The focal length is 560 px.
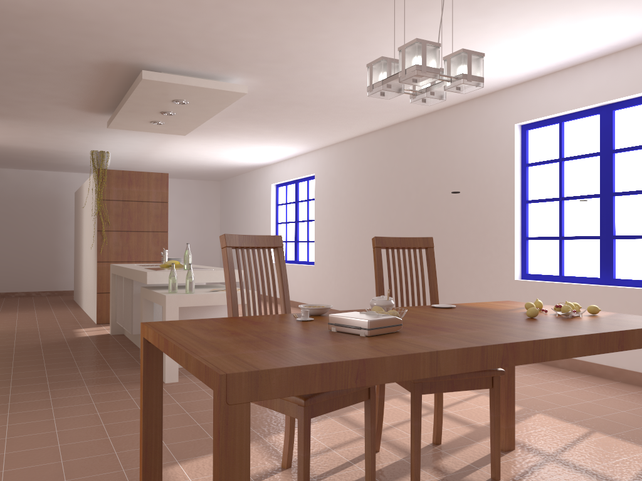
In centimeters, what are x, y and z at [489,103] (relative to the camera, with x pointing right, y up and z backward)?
(163, 134, -540)

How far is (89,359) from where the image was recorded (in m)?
4.91

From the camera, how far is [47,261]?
11089mm

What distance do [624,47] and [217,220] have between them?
32.3 ft

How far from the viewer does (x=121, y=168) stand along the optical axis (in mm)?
10729

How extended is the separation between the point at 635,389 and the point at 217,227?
32.9 feet

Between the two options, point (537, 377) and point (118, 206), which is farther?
point (118, 206)

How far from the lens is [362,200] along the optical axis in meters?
7.40

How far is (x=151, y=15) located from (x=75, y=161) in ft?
23.2

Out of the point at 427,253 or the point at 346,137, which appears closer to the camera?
the point at 427,253

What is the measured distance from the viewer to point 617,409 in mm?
3454

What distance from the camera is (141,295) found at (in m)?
4.94

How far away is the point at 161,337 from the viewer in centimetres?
167

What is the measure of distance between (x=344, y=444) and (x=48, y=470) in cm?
138

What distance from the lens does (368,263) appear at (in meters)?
7.27

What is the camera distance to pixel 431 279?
284 centimetres

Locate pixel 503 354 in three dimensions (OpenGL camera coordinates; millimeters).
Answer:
(511, -321, -1561)

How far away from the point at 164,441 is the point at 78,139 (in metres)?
6.11

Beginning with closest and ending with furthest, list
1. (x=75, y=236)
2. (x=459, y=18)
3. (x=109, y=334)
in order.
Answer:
(x=459, y=18) → (x=109, y=334) → (x=75, y=236)

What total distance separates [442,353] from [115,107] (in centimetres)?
546

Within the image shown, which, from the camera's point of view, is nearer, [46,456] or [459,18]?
[46,456]

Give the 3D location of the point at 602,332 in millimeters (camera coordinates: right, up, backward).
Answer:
(896, -294, -1768)

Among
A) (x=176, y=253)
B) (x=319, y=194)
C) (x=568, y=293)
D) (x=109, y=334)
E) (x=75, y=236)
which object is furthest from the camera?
(x=176, y=253)
